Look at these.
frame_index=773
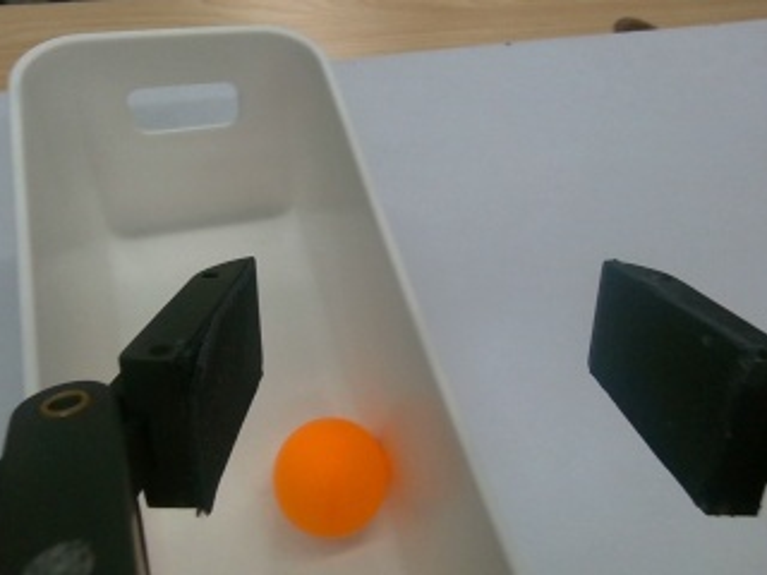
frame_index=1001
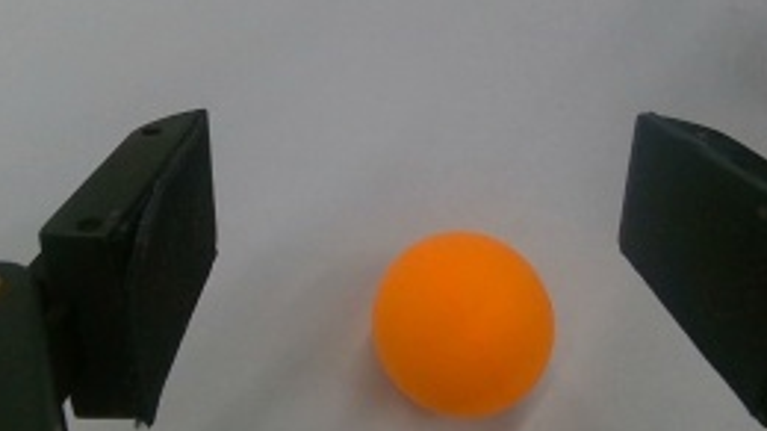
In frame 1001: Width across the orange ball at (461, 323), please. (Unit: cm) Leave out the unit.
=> 3.8
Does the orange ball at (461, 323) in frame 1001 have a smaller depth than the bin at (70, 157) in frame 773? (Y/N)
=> Y
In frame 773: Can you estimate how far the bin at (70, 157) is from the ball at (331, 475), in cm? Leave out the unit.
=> 15.0
